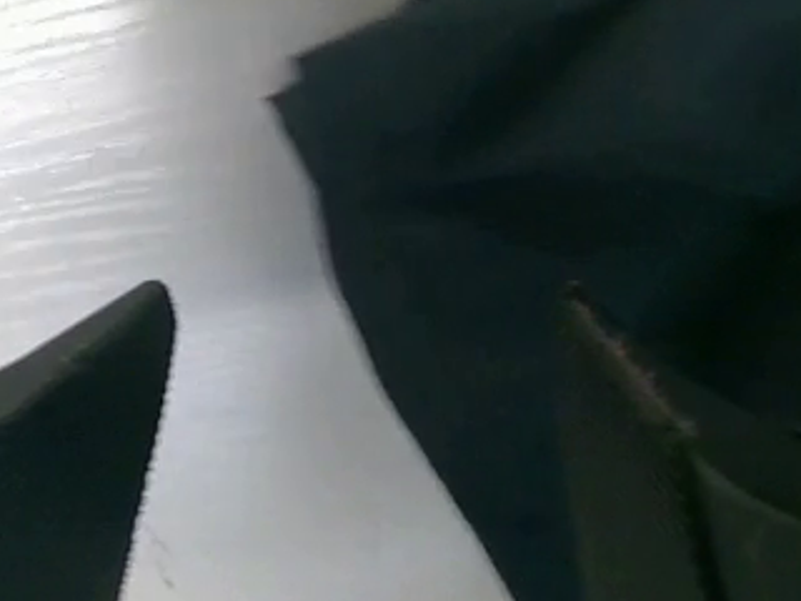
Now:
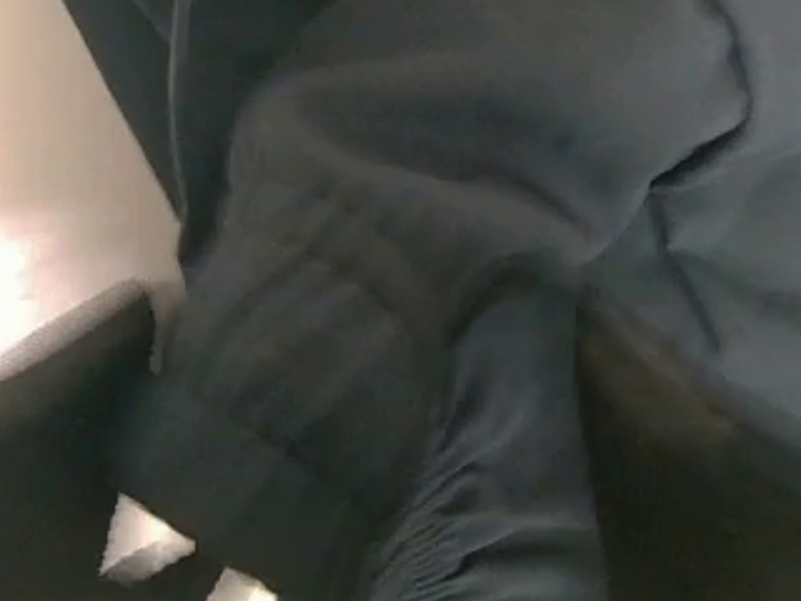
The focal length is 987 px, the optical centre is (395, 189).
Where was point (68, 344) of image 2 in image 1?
on the gripper
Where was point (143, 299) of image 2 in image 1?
on the gripper
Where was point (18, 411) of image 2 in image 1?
on the gripper
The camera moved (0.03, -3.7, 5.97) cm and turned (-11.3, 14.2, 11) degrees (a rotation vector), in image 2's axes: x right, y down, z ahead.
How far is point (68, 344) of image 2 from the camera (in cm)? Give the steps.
Match in image 1: it moves with the camera, so can't triangulate
Estimated depth ≈ 11.6 cm
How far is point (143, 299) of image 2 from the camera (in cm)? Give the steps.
Match in image 1: it moves with the camera, so can't triangulate
Estimated depth ≈ 14.7 cm
